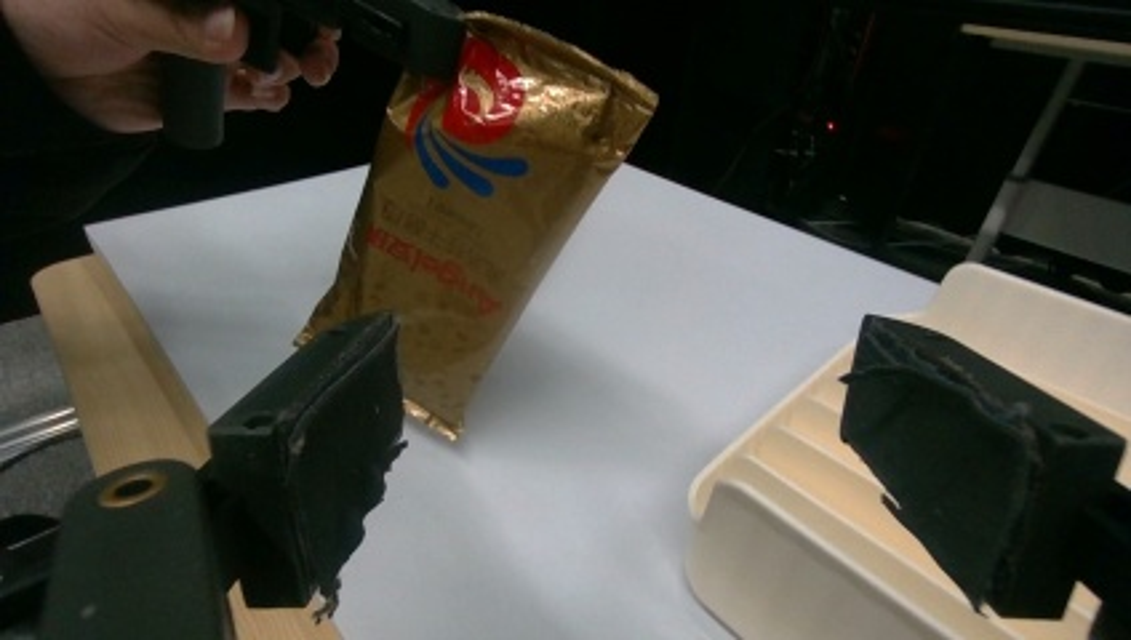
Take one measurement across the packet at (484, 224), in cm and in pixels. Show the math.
Physical span ≈ 8.2 cm
Opposite edges: (374, 158), (550, 263)
Span in the image = √((550 − 374)² + (263 − 158)²) = 205 px
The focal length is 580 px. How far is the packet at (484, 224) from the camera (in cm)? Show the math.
Depth = focal length × physical span / span in the image = 580 × 8.2 / 205 = 23.2 cm
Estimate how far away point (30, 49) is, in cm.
21.3
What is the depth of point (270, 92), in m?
0.28
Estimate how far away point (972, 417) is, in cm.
6.9
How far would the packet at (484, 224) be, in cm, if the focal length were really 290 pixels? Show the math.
Depth = focal length × physical span / span in the image = 290 × 8.2 / 205 = 11.6 cm
